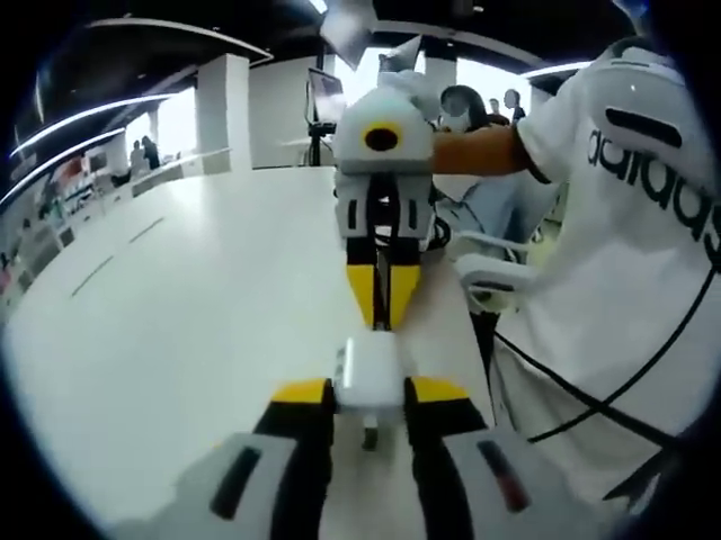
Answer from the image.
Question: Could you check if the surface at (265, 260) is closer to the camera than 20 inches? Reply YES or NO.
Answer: YES.

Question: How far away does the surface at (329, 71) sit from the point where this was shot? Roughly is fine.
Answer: 137 inches.

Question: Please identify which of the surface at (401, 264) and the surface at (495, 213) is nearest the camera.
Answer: The surface at (401, 264).

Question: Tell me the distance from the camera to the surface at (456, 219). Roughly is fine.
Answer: 33 inches.

